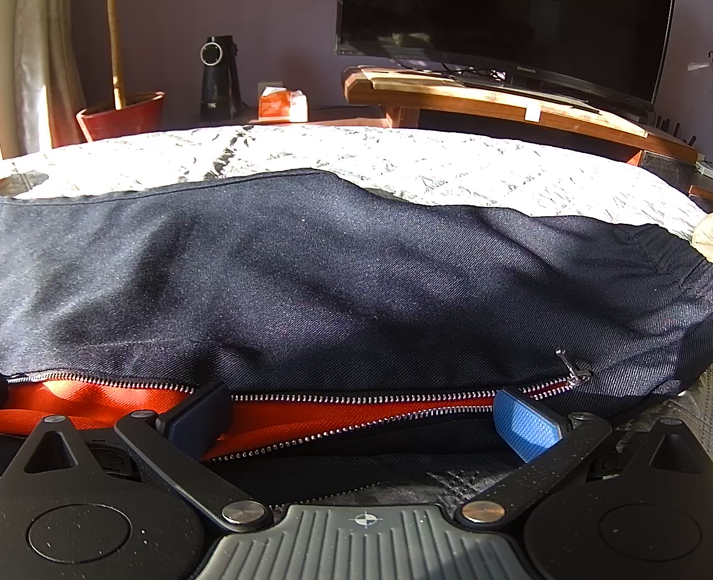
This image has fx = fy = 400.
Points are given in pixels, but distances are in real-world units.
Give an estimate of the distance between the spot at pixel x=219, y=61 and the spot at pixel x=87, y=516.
1158 millimetres.

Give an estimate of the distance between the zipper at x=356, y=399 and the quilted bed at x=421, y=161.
309 millimetres.

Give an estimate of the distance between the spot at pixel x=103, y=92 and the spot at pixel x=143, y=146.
963 millimetres.

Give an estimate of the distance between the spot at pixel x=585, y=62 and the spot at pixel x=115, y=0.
1304 millimetres.

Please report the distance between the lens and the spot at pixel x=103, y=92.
1032 millimetres.

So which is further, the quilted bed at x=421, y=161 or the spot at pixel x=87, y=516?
The quilted bed at x=421, y=161.

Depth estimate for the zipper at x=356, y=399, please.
148 millimetres.

